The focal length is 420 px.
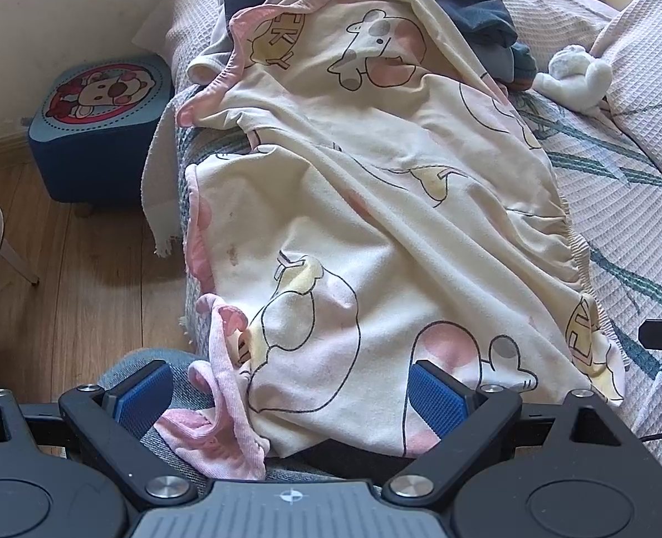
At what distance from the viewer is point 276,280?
25.1 centimetres

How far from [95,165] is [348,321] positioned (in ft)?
1.88

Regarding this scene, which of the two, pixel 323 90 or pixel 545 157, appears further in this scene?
pixel 323 90

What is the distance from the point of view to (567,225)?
287mm

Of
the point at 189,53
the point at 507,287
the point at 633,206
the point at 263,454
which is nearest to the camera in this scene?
the point at 263,454

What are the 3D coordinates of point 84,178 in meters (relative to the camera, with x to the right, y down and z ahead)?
(-0.416, -0.156, 0.607)

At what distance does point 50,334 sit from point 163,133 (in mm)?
419

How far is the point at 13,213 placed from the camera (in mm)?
694

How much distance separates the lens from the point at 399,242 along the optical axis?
25.1 centimetres

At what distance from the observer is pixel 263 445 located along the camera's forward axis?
158 mm

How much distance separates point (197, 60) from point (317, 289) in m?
0.27

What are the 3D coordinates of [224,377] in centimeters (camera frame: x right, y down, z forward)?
(-4.1, 4.2, 15.3)

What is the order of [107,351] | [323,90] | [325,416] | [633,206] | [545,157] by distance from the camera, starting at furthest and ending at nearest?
[107,351]
[633,206]
[323,90]
[545,157]
[325,416]

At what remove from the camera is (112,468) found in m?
0.06

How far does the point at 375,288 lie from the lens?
23.9 centimetres

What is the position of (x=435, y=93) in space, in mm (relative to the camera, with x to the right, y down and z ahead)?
(93, -151, 332)

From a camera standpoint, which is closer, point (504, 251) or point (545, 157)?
point (504, 251)

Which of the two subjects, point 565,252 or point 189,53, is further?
point 189,53

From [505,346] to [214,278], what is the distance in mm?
183

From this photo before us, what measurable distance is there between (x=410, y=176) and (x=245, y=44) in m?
0.18

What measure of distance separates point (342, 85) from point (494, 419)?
322 millimetres

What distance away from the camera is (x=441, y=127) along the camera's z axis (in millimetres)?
322

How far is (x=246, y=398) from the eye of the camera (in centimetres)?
17.0
